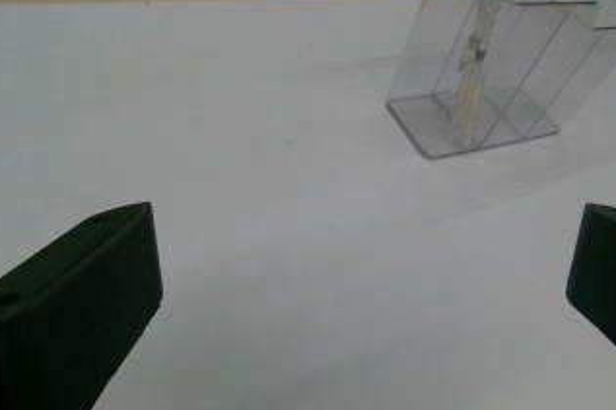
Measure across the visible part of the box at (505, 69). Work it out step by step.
Actual size: about 13.6 cm
Opposite edges: (395, 69), (611, 69)
Apparent size = 611 - 395 = 216 px
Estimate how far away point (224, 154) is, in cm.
23.5
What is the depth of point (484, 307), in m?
0.207
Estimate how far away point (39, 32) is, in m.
0.270
